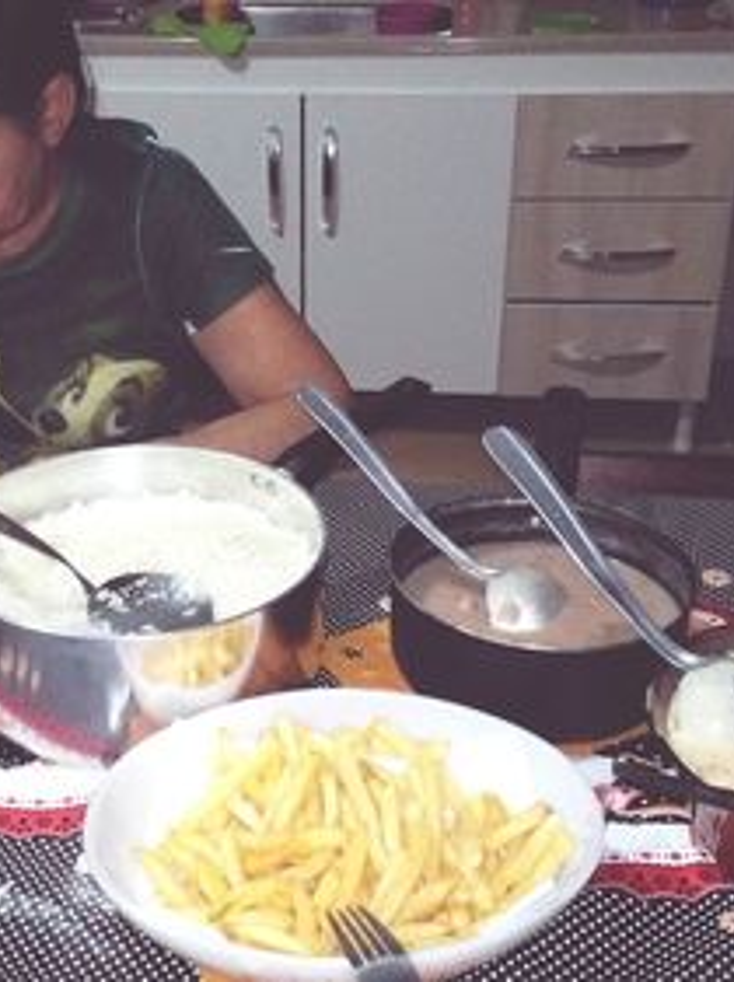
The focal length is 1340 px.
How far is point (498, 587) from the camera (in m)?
1.08
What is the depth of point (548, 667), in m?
0.96
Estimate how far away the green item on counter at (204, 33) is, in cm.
311.5
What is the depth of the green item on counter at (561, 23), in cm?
308.2
